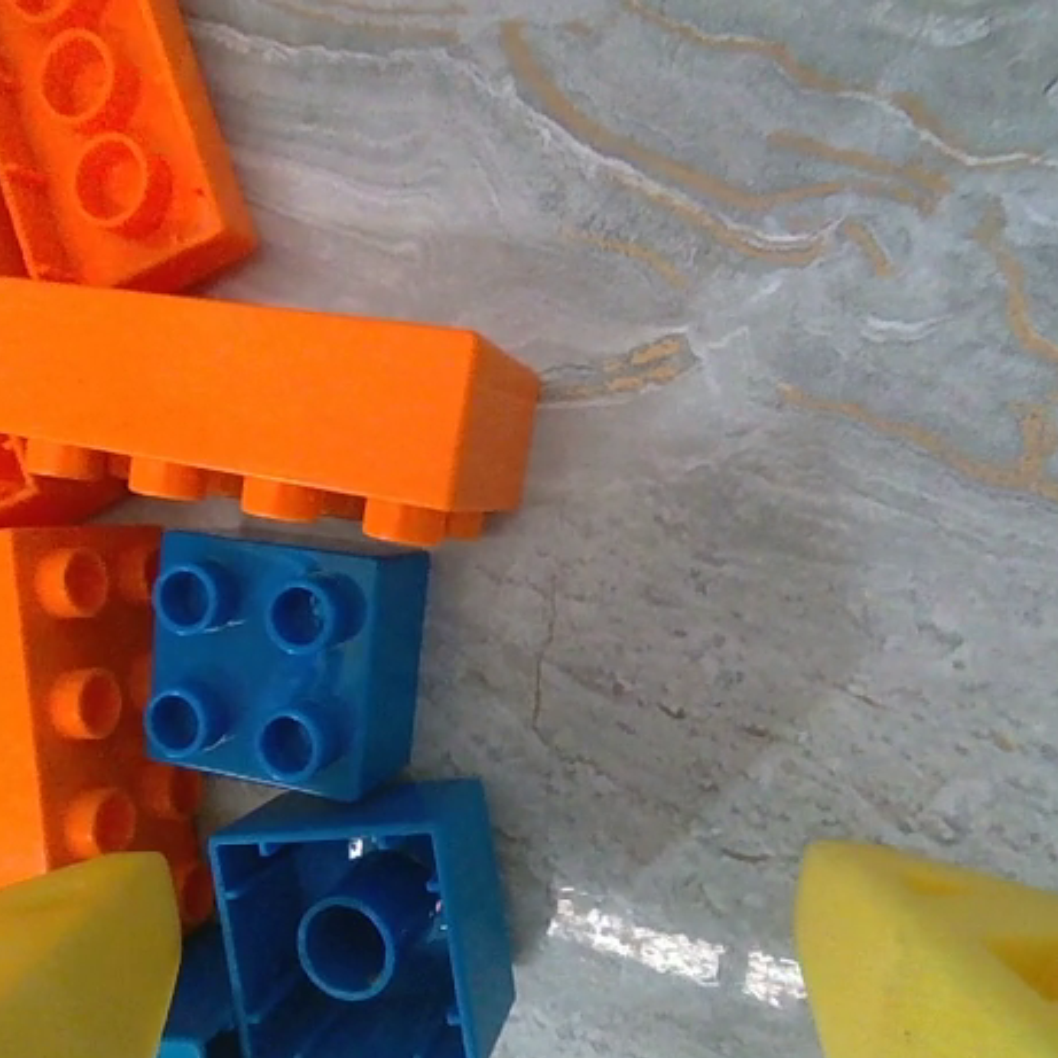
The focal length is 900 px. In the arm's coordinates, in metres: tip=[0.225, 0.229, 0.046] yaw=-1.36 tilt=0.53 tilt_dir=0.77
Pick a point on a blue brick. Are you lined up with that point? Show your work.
Blue brick: at (363, 912)
Spot straight below the gripper: (554, 804)
Error right in the image ≈ -0.023 m
Error up in the image ≈ -0.012 m
Image right, in the arm's axes = (cos(yaw), sin(yaw)) = (cos(-1.36), sin(-1.36)) = (0.209, -0.978)
Image up, in the arm's axes = (-sin(yaw), cos(yaw)) = (0.978, 0.209)
Move = error right · image right + error up · image up = -0.023 · (0.209, -0.978) + (-0.012) · (0.978, 0.209) = (-0.017, 0.020) m
Target = tip + move = (0.225, 0.229) + (-0.017, 0.020) = (0.208, 0.249) m
Length of the move = √((-0.017)² + 0.020²) = 0.026 m
Lined up (within 0.02 m)? 0.026 ≥ 0.02, so no
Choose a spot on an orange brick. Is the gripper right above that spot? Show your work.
Orange brick: at (313, 414)
Spot straight below the gripper: (554, 804)
Error right in the image ≈ -0.019 m
Error up in the image ≈ 0.051 m
Image right, in the arm's axes = (cos(yaw), sin(yaw)) = (cos(-1.36), sin(-1.36)) = (0.209, -0.978)
Image up, in the arm's axes = (-sin(yaw), cos(yaw)) = (0.978, 0.209)
Move = error right · image right + error up · image up = -0.019 · (0.209, -0.978) + 0.051 · (0.978, 0.209) = (0.046, 0.029) m
Target = tip + move = (0.225, 0.229) + (0.046, 0.029) = (0.271, 0.258) m
Length of the move = √(0.046² + 0.029²) = 0.054 m
Lined up (within 0.02 m)? 0.054 ≥ 0.02, so no
